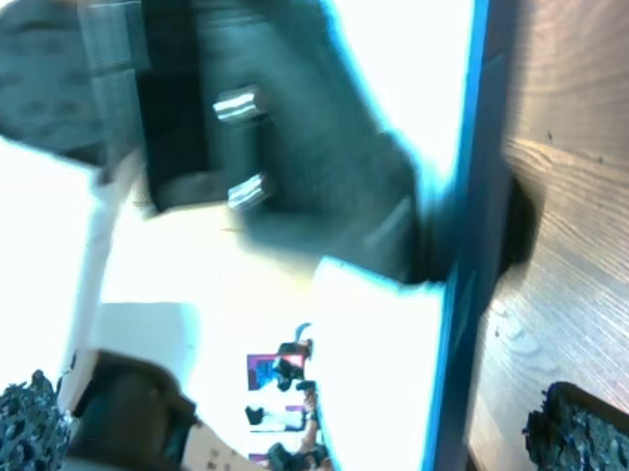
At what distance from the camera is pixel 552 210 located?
0.361 m

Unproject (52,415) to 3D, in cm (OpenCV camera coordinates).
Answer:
(-4.8, 3.3, 8.8)

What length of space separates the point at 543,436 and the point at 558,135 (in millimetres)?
310

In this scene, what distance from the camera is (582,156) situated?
323 mm

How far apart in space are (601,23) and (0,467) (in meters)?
0.367

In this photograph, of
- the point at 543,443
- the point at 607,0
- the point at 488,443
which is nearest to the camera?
the point at 543,443

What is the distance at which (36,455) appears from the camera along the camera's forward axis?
8.3 cm

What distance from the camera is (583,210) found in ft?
1.054

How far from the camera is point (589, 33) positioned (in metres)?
0.314

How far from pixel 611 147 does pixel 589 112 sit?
3.6cm

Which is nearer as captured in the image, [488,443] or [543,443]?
[543,443]

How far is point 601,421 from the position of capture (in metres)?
0.077

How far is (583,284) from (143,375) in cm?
32.0

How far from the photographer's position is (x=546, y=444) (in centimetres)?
9.5

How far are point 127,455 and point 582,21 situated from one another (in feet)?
1.363

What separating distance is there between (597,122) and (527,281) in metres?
0.143

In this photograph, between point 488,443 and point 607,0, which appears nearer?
point 607,0

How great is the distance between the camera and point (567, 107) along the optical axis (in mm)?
341

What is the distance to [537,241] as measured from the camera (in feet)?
1.248

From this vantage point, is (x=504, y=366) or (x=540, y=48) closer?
(x=540, y=48)

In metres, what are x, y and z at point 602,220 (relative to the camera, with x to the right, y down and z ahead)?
(0.181, -0.009, 0.302)

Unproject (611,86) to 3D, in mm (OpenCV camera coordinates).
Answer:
(182, -91, 292)

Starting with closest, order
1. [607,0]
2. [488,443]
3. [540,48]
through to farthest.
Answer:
[607,0] → [540,48] → [488,443]
